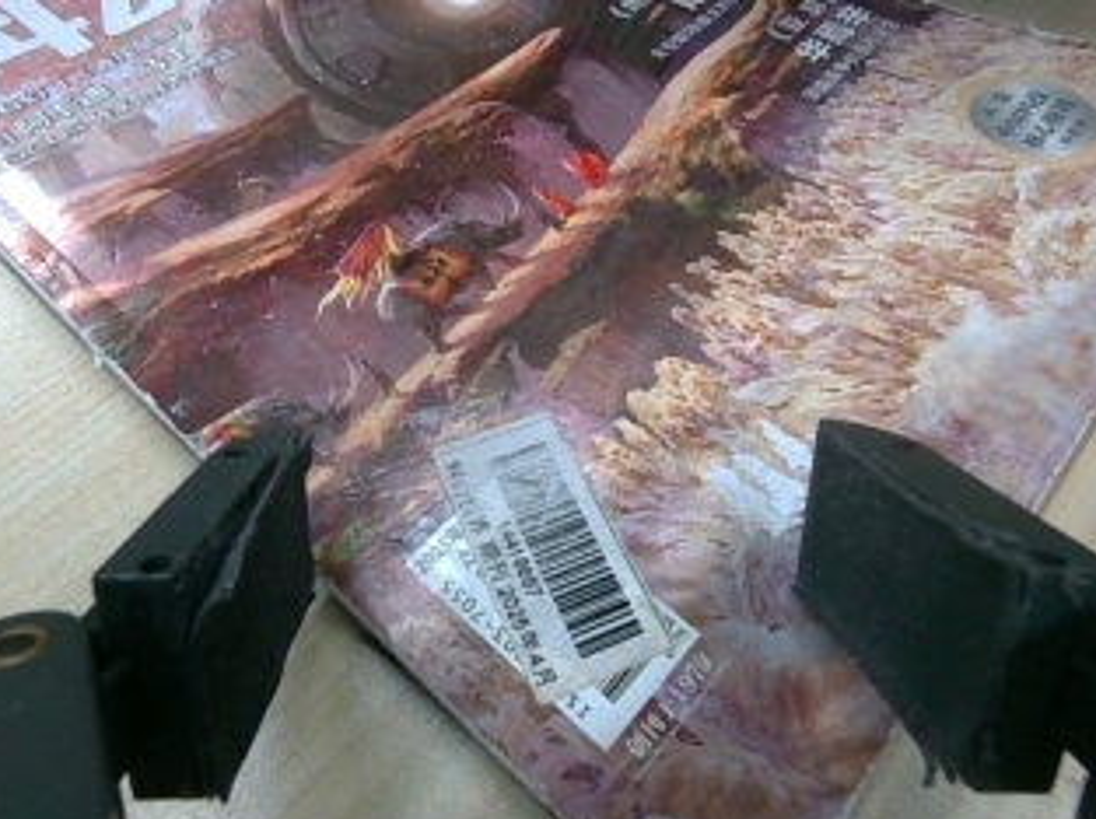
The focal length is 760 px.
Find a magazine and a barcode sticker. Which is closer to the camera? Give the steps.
Magazine: pixel (544, 243), depth: about 13.7 cm
Barcode sticker: pixel (576, 614), depth: about 10.0 cm
Compare the depths: 10.0 < 13.7
Closer: barcode sticker
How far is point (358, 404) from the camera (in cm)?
11.9
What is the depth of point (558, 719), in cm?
9.3
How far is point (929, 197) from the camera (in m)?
0.14
